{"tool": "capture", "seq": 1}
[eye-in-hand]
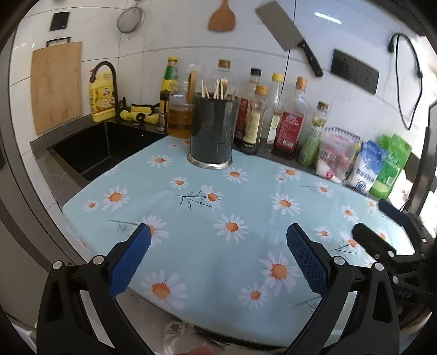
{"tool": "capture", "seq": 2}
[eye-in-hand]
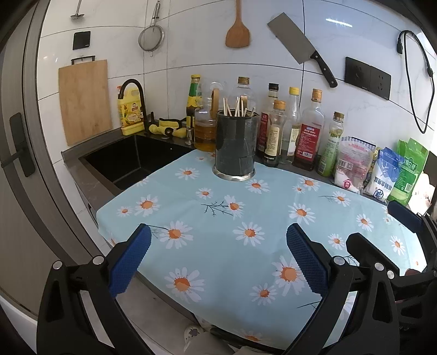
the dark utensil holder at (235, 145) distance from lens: 38.7 cm
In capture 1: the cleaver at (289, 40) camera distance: 34.6 cm
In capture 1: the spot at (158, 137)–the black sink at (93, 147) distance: 37.6 cm
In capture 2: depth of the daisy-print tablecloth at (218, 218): 31.7 cm
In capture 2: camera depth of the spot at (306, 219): 31.4 cm
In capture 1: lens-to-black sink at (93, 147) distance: 60.7 cm
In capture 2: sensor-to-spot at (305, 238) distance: 8.7 cm
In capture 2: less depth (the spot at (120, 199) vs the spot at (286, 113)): The spot at (120, 199)
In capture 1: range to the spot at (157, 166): 37.7 cm
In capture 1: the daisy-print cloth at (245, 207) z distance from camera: 30.4 cm
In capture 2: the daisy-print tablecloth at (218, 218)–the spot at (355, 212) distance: 35.2 cm
